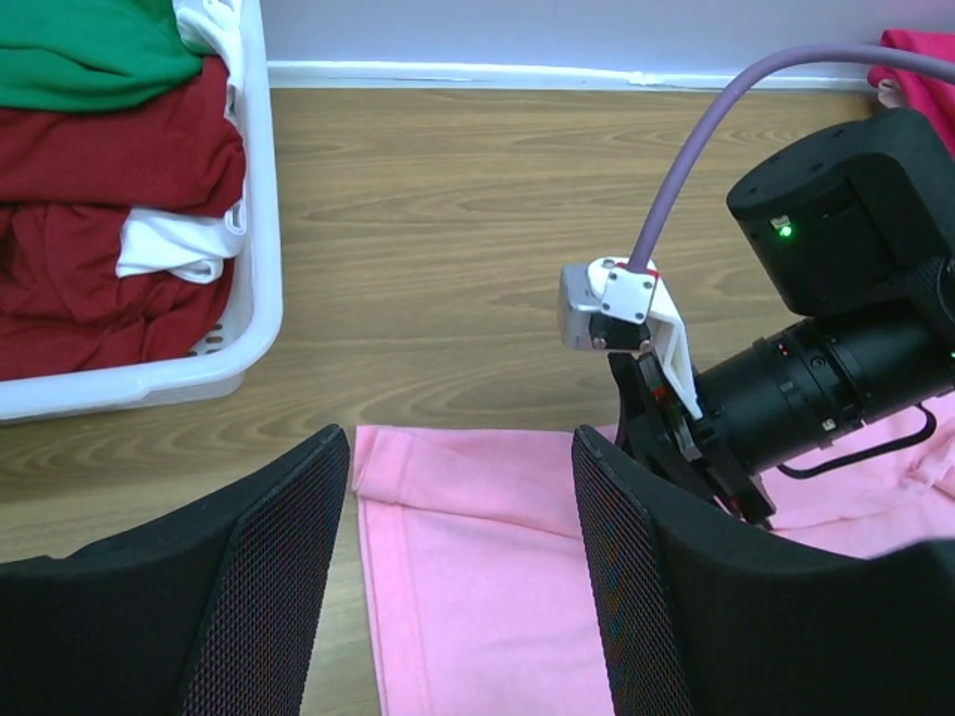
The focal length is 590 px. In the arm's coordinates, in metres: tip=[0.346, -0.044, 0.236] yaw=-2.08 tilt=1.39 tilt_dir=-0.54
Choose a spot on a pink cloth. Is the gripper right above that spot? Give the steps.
Pink cloth: at (482, 612)
Where the gripper would land: (412, 581)
Error right in the image ≈ 0.041 m
Error up in the image ≈ -0.016 m
Image right, in the arm's axes = (cos(yaw), sin(yaw)) = (cos(-2.08), sin(-2.08)) = (-0.487, -0.873)
Image up, in the arm's axes = (-sin(yaw), cos(yaw)) = (0.873, -0.487)
Move = error right × image right + error up × image up = 0.041 × (-0.487, -0.873) + (-0.016) × (0.873, -0.487) = (-0.034, -0.028) m
Goal = tip + move = (0.346, -0.044) + (-0.034, -0.028) = (0.312, -0.072) m
Length of the move = √((-0.034)² + (-0.028)²) = 0.044 m
Lined up (within 0.02 m)? 0.044 ≥ 0.02, so no
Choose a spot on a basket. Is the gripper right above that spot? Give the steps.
Basket: at (217, 364)
Where the gripper would land: (412, 581)
Error right in the image ≈ -0.098 m
Error up in the image ≈ 0.076 m
Image right, in the arm's axes = (cos(yaw), sin(yaw)) = (cos(-2.08), sin(-2.08)) = (-0.487, -0.873)
Image up, in the arm's axes = (-sin(yaw), cos(yaw)) = (0.873, -0.487)
Move = error right × image right + error up × image up = -0.098 × (-0.487, -0.873) + 0.076 × (0.873, -0.487) = (0.114, 0.049) m
Goal = tip + move = (0.346, -0.044) + (0.114, 0.049) = (0.460, 0.005) m
Length of the move = √(0.114² + 0.049²) = 0.124 m
Lined up (within 0.02 m)? 0.124 ≥ 0.02, so no
